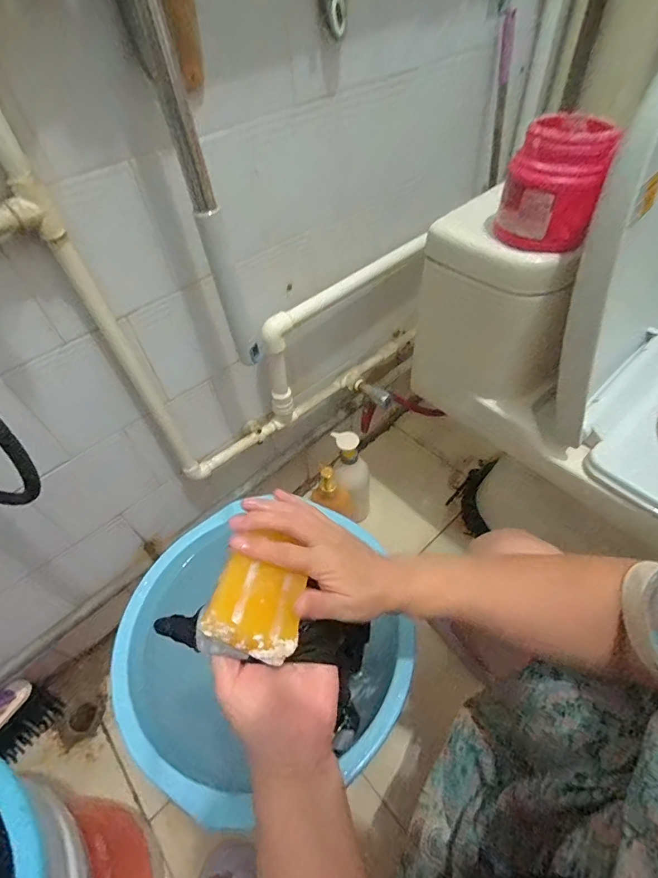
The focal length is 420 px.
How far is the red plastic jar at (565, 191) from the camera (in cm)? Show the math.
Edge pixels: (579, 113), (527, 252)
Physical size: about 16.0 cm
Size in the image = sqrt((579 - 527)^2 + (252 - 113)^2) = 148 px
Distance = focal length * physical size / size in the image = 420 * 16.0 / 148 = 45.4 cm
